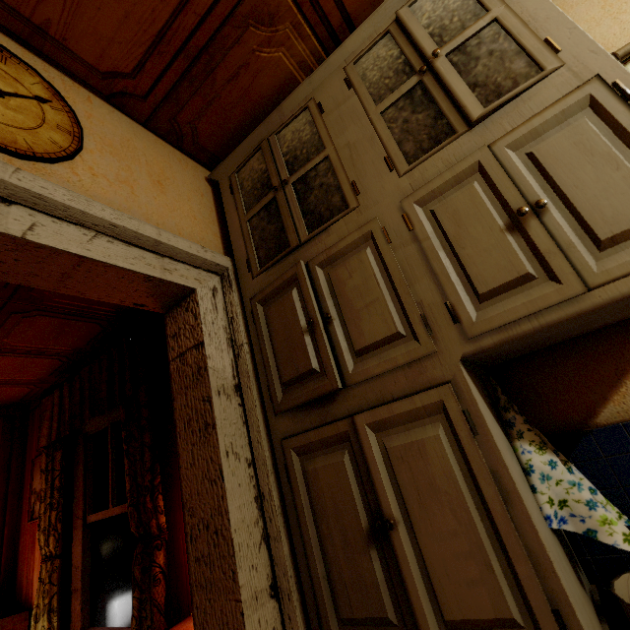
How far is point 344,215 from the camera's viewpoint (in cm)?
111

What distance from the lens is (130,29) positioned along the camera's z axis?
1.11 m

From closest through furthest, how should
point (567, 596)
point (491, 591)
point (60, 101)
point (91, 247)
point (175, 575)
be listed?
point (567, 596)
point (491, 591)
point (91, 247)
point (60, 101)
point (175, 575)

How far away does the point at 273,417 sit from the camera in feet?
3.70

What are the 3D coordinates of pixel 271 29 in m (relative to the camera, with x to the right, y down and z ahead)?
(-0.17, -1.11, 1.22)

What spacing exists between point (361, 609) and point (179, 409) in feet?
2.69

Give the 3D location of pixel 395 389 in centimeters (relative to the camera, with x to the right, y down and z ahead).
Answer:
(23, 21, 90)

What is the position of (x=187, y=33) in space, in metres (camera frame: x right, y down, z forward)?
(-0.47, -1.04, 1.17)

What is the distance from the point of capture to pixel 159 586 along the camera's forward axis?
181cm

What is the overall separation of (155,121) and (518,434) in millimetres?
1839

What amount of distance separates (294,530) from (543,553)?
26.2 inches

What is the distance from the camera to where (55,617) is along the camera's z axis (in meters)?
2.41

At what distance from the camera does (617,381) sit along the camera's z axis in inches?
39.8

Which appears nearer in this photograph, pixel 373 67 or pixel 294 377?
pixel 294 377

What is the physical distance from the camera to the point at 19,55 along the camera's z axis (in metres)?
1.05

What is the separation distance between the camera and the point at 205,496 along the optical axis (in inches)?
39.3

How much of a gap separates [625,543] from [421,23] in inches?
63.3

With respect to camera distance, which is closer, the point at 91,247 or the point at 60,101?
the point at 91,247

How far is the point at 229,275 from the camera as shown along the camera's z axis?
53.9 inches

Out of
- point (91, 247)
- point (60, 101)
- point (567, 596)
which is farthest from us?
point (60, 101)

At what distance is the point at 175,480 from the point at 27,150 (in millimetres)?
2001

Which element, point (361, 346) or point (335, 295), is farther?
point (335, 295)

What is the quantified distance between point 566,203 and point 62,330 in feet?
11.1
